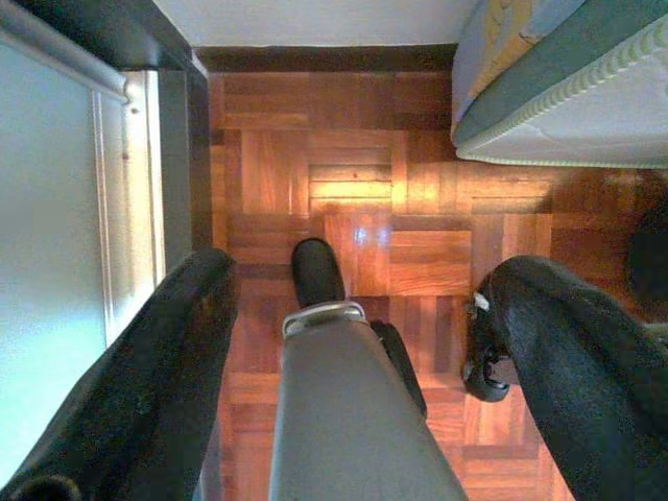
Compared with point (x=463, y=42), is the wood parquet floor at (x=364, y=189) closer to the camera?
nope
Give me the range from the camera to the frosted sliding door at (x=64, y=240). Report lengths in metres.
0.418 m
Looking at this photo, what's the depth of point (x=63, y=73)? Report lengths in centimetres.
40.4 cm
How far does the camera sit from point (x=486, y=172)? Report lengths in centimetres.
63.0 cm
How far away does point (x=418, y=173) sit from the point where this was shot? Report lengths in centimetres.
63.0 cm
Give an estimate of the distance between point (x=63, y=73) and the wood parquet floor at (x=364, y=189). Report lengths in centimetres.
39.1 cm
